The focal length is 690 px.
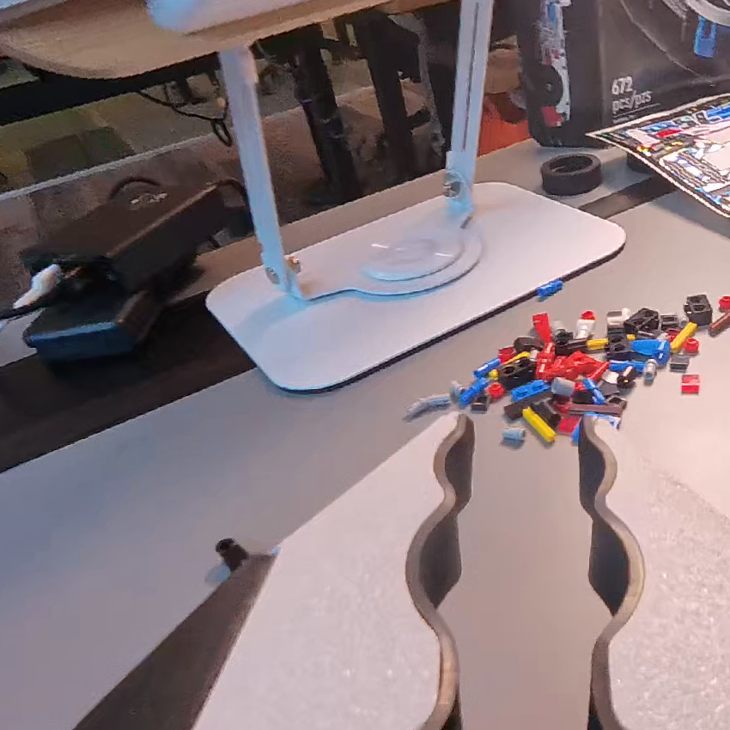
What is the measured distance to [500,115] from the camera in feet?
7.172

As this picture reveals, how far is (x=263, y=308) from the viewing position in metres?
0.445

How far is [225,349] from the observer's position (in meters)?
0.422

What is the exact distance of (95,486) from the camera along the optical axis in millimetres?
341

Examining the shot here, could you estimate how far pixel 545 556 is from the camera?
22.9 cm

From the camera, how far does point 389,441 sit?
12.20 inches
